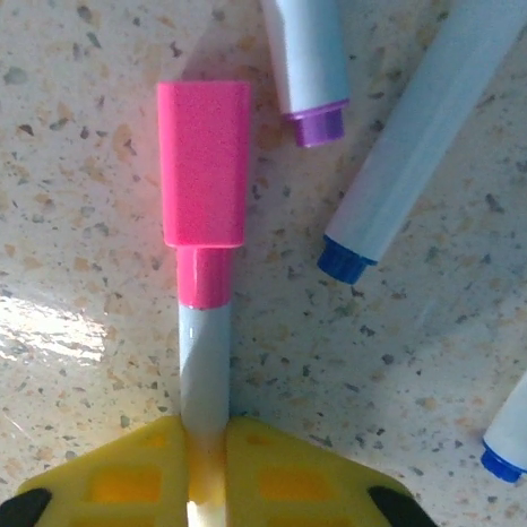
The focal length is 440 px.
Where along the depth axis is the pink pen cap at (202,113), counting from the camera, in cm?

~6.2 centimetres

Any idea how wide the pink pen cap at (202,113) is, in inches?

~0.5 inches

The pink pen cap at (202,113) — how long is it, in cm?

~3.5 centimetres

